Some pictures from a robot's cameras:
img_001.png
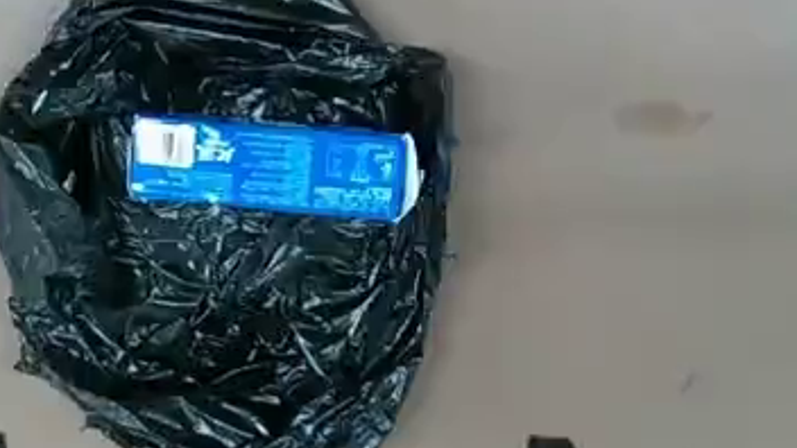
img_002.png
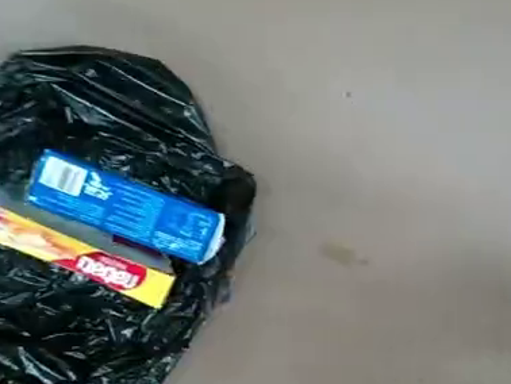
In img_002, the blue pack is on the left.
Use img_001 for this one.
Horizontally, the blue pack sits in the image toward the left.
